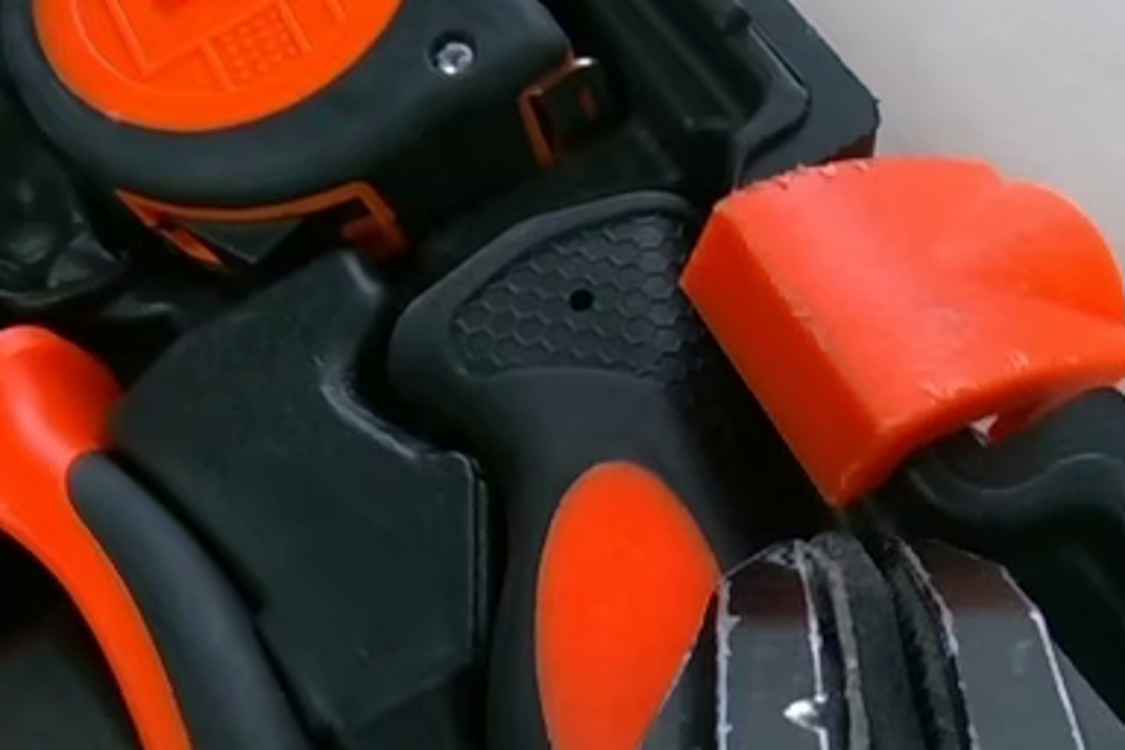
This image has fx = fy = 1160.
Q: Give me the range from the camera to the orange latch. Report lengths in meters.
A: The camera sees the orange latch at a depth of 0.10 metres.
Q: Teleop here, how wide is the orange latch so I can set the jaws (meters)?
A: The orange latch is approximately 0.04 metres in width.
